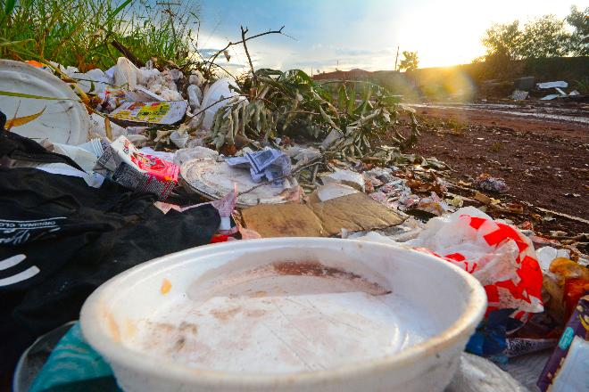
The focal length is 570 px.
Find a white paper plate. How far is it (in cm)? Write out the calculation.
Pixel: (225, 182)
Edge pixels: (180, 169), (286, 200)
Size in the image = √((286 - 180)² + (200 - 169)²) = 110 px
Real size ≈ 19.8 cm
Depth = focal length × real size / size in the image = 570 × 19.8 / 110 = 102.6 cm
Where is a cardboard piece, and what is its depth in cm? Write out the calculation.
Pixel: (320, 217)
Edge pixels: (244, 221), (397, 214)
Size in the image = √((397 - 244)² + (221 - 214)²) = 153 px
Real size ≈ 25.0 cm
Depth = focal length × real size / size in the image = 570 × 25.0 / 153 = 93.1 cm
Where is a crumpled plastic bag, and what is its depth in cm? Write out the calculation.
Pixel: (489, 258)
Edge pixels: (435, 217), (543, 306)
Size in the image = √((543 - 435)² + (306 - 217)²) = 140 px
Real size ≈ 16.4 cm
Depth = focal length × real size / size in the image = 570 × 16.4 / 140 = 66.8 cm
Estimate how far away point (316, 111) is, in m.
1.48
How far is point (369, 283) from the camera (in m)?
0.57
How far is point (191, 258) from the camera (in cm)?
56.7
